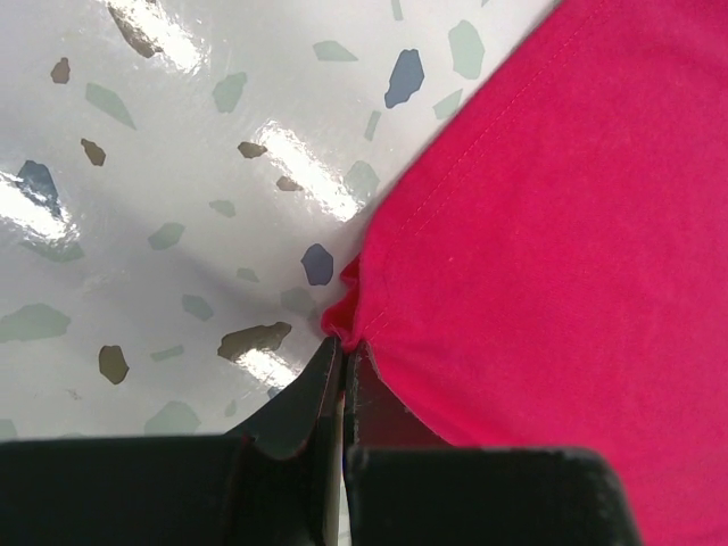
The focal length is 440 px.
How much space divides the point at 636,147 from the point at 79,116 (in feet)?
0.724

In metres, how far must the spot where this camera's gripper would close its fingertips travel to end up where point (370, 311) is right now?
0.028

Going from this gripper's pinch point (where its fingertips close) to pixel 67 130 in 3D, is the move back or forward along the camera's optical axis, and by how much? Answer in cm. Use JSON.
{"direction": "back", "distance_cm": 2.5}

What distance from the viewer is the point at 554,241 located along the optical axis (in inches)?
7.91

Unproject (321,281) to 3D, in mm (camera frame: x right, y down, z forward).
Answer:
(-19, 2, 165)

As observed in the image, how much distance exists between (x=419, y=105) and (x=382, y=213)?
4.1cm

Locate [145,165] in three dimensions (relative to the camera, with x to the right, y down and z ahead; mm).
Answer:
(-68, -34, 133)

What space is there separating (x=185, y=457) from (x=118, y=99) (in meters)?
0.128

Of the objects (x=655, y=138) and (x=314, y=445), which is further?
(x=655, y=138)

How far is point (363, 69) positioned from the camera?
0.494 ft

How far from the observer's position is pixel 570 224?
20.2 cm

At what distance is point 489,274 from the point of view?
0.630 feet

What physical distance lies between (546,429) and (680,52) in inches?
7.51

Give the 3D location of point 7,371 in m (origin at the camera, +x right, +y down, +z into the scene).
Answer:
(-0.110, 0.029, 0.132)

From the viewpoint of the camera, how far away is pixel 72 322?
13.6 cm

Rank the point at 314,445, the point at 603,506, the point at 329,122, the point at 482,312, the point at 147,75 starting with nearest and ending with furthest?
the point at 603,506, the point at 314,445, the point at 147,75, the point at 329,122, the point at 482,312

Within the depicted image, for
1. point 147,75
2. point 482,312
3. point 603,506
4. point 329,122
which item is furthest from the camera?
point 482,312

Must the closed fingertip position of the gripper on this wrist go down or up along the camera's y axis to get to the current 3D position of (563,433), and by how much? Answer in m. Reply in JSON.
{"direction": "down", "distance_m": 0.061}

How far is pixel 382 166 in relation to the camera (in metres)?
0.162

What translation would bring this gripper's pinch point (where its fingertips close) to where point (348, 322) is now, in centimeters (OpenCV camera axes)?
(-0.1, -0.7, 2.3)

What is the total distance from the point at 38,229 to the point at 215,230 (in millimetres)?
49

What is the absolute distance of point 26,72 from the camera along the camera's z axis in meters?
0.117

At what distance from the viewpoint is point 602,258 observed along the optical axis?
215 mm

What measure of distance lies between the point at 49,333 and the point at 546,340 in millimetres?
202

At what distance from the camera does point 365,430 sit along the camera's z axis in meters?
0.077

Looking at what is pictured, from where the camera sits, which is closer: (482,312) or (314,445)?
(314,445)
